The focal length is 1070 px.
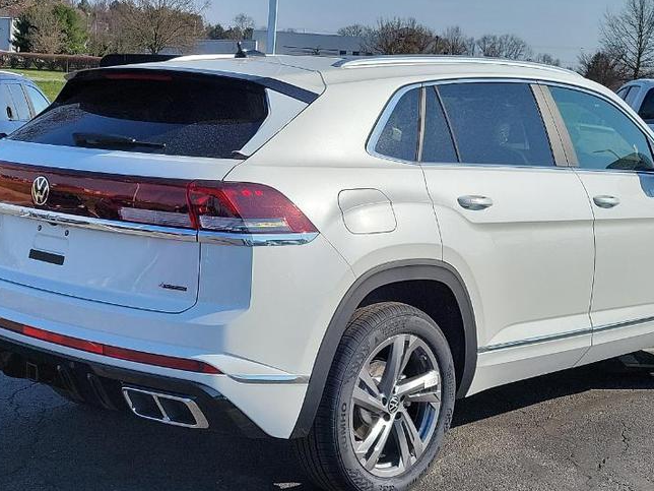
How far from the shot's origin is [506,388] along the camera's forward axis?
612cm

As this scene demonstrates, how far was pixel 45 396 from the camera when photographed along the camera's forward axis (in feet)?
18.1

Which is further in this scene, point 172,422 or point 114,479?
point 114,479

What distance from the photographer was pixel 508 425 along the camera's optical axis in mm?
5400

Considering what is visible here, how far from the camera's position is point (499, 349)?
4716mm

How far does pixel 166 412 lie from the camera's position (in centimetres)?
374

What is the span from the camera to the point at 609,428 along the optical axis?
544 cm

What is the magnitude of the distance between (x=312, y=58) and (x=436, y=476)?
1.94m

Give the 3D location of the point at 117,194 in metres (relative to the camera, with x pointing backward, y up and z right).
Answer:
(-3.81, 0.18, -0.74)

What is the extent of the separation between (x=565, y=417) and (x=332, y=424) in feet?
6.78

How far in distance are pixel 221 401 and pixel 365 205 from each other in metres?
0.91

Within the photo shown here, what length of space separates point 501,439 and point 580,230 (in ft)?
3.54

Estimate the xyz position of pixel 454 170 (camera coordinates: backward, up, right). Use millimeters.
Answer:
(-4472, 314, 533)

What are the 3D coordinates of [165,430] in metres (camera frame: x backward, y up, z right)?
(-5.07, -0.88, -0.77)

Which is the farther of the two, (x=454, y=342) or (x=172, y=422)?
(x=454, y=342)

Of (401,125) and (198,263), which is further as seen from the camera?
(401,125)

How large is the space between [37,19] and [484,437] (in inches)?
2693

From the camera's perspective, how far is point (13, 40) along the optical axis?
79641 mm

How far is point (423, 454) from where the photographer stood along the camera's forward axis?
4.41 meters

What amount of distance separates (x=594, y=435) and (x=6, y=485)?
2814 millimetres

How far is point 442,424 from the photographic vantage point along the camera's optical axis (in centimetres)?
445
